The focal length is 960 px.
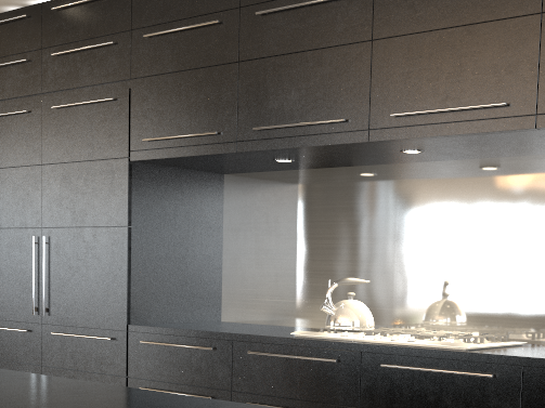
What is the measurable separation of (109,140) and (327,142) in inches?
54.4

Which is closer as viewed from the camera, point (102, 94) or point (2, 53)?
point (102, 94)

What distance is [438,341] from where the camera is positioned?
3.83 m

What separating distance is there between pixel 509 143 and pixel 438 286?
0.87m

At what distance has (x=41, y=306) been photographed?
5.28 metres

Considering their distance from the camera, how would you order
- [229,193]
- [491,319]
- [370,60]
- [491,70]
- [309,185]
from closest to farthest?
[491,70], [370,60], [491,319], [309,185], [229,193]

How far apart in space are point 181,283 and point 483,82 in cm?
212

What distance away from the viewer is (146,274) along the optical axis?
4.93 meters

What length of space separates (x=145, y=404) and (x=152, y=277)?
10.8ft

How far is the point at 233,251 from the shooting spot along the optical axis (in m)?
5.32

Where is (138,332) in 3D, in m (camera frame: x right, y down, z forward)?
(-0.67, 0.64, 4.76)

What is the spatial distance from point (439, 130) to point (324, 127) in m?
0.55

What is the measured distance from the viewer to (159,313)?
16.4ft

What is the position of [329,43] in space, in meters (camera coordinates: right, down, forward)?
(0.24, -0.65, 4.12)

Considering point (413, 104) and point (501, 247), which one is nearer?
point (413, 104)

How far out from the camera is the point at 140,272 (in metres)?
4.90

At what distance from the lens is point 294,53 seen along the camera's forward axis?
13.9ft

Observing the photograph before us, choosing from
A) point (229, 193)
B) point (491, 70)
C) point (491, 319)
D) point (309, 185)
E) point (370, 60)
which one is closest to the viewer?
point (491, 70)

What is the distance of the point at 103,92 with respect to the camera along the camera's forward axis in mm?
5034

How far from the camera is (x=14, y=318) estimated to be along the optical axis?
5.44 meters

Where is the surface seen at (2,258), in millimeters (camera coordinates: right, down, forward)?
(-1552, 312, 5536)

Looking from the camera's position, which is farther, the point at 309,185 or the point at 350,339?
the point at 309,185

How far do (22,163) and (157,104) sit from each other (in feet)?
3.65
